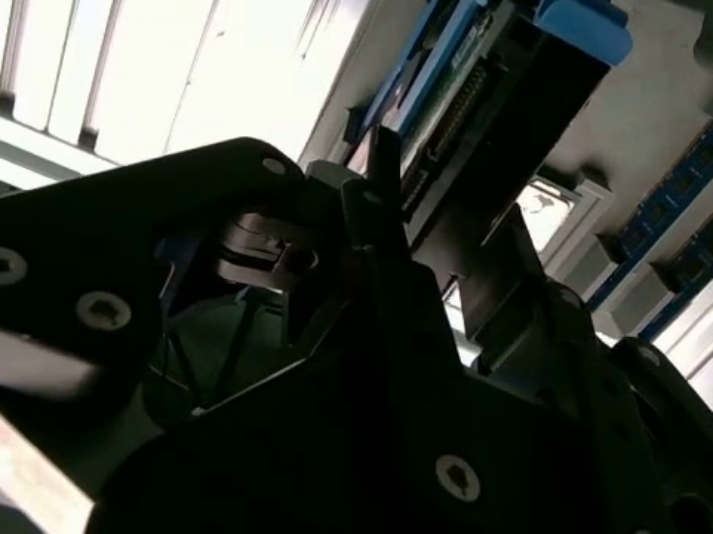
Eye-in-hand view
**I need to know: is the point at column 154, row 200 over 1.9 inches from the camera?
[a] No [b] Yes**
b

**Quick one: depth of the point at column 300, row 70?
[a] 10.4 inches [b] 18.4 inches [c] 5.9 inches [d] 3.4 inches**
a

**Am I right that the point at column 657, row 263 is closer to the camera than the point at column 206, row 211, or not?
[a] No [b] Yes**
a

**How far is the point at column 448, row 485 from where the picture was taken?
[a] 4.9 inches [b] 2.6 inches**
b

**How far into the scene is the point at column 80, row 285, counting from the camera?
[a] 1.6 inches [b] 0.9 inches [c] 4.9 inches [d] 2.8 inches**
d

